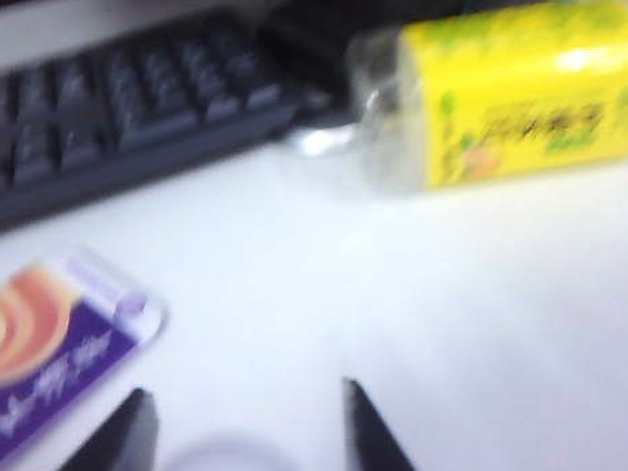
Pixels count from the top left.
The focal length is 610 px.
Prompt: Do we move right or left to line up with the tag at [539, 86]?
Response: right

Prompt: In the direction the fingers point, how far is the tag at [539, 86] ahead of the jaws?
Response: 5.4in

